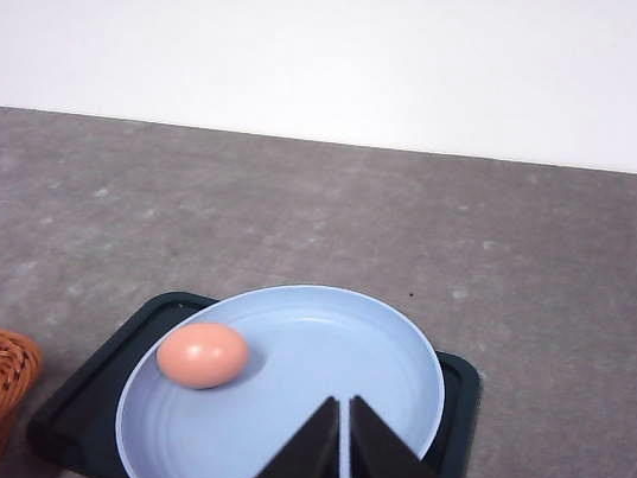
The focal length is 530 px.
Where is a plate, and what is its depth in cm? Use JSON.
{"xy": [193, 445], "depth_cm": 32.9}
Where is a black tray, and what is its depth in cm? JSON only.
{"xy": [72, 429], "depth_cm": 34.4}
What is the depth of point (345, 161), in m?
0.67
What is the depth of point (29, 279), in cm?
47.9
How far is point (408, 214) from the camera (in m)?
0.56
